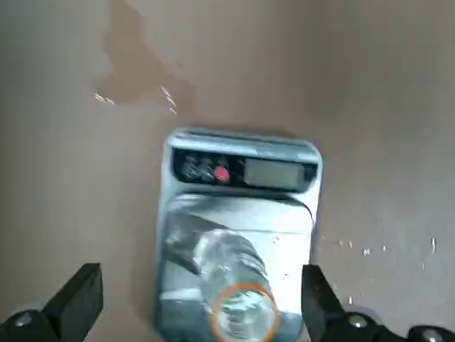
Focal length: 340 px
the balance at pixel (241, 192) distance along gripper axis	17.0 centimetres
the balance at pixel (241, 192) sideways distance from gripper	right by 2.3 centimetres
